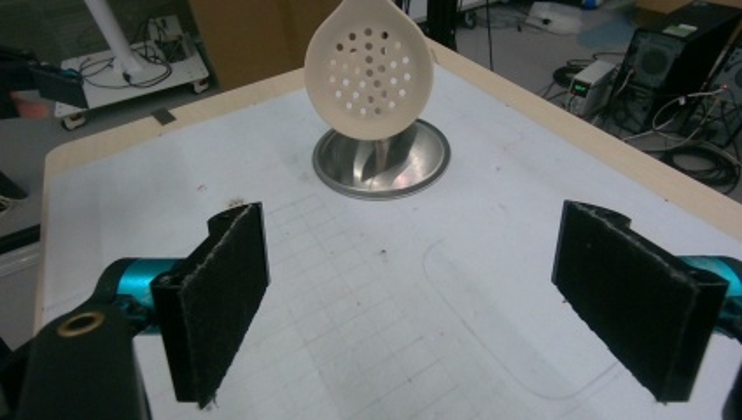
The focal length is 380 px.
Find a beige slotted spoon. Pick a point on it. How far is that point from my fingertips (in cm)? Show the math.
Where the fingertips would meet: pixel (400, 231), depth ≈ 11.2 cm
Beige slotted spoon: pixel (366, 62), depth ≈ 33.4 cm
Forward = object depth - fingertip depth = 33.4 - 11.2 = 22.2 cm
Right of the fingertips ≈ -1.2 cm
Down from the fingertips ≈ -13.6 cm
Distance = √(forward² + right² + down²) = √(22.2² + (-1.2)² + (-13.6)²) = 26.1 cm
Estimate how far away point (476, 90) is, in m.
0.49
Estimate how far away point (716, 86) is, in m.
1.27
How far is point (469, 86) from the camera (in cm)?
50.3
